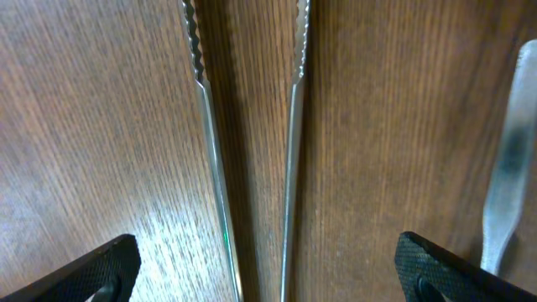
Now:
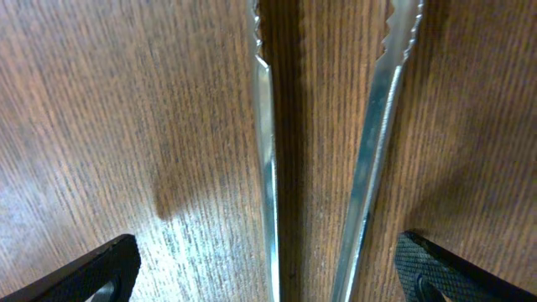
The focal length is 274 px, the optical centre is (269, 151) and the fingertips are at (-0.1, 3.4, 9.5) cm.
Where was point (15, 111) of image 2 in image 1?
[14, 125]
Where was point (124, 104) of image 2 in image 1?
[103, 116]
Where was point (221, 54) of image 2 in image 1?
[175, 76]
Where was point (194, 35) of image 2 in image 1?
[154, 63]
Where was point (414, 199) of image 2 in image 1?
[333, 181]
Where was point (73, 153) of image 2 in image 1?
[63, 156]
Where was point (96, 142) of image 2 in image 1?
[82, 147]
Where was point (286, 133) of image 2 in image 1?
[230, 136]
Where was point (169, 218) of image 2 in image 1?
[144, 205]
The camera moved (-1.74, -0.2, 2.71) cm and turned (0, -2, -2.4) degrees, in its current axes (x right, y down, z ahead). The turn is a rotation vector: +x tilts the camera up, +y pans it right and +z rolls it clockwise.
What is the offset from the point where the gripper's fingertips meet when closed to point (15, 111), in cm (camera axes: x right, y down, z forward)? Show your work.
Match in image 1: (14, 125)
Lens distortion: small
With the camera's turn undone = (14, 125) rotated by (0, 2, 2.4) degrees = (33, 116)
Shift in x = 33 - 15 = 18 px
Pixels from centre = 33 - 269 = -236 px
Depth = (focal length * move right - pixels from centre * move ahead) / shift = (274 * (-1.74) - (-236) * 2.71) / 18 = (-476.76 - (-639.56)) / 18 = 162.8 / 18 = 9.0 cm
Right of the camera = (x - centre x) * depth / focal length = (15 - 269) * 9.0 / 274 = -8.3 cm
Down from the camera = (y - centre y) * depth / focal length = (111 - 151) * 9.0 / 274 = -1.3 cm
Offset = (right, down, depth) - fingertips = (-8.3, -1.3, 9.0) - (-0.1, 3.4, 9.5) = (-8.2, -4.7, -0.5) cm
Between the fingers? no
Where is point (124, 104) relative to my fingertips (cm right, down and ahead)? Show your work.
Match in image 1: (103, 116)
Lens distortion: small
With the camera's turn undone = (103, 116) rotated by (0, 2, 2.4) degrees = (117, 110)
Shift in x = 117 - 124 = -7 px, too small to triangulate
Estimated depth ≈ 8.9 cm
Right of the camera = (x - centre x) * depth / focal length = (124 - 269) * 8.9 / 274 = -4.7 cm
Down from the camera = (y - centre y) * depth / focal length = (104 - 151) * 8.9 / 274 = -1.5 cm
Offset = (right, down, depth) - fingertips = (-4.7, -1.5, 8.9) - (-0.1, 3.4, 9.5) = (-4.6, -4.9, -0.6) cm
Between the fingers? no
